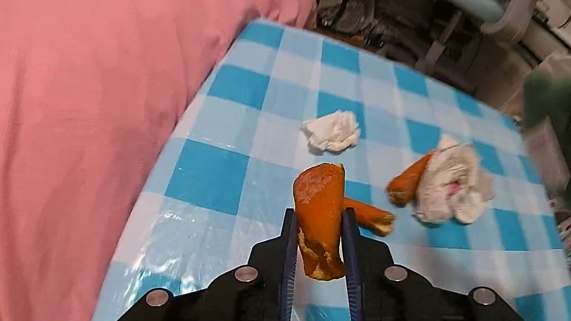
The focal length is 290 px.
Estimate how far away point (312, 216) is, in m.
0.12
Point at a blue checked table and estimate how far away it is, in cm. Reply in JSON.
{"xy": [242, 91], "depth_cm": 28.4}
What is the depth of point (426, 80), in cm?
42.9
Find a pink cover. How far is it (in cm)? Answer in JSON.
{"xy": [70, 81], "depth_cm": 16.8}
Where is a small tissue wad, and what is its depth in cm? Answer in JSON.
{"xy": [332, 130], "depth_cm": 27.4}
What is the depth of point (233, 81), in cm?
29.0
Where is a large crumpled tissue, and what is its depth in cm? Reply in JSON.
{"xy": [448, 183], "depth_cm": 25.0}
